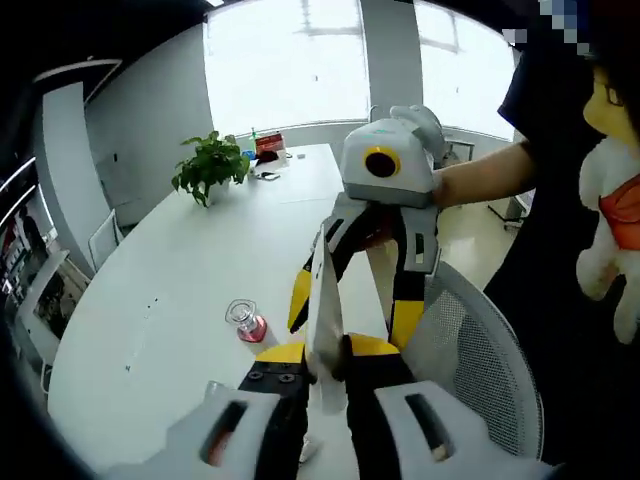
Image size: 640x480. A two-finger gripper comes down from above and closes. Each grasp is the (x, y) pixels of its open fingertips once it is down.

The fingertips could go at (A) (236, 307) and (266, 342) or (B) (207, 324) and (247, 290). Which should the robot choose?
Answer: A

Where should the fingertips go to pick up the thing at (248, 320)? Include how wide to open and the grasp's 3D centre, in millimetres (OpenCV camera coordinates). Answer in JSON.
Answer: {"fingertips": [[227, 337], [268, 312]], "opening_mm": 68, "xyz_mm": [-102, 114, 251]}

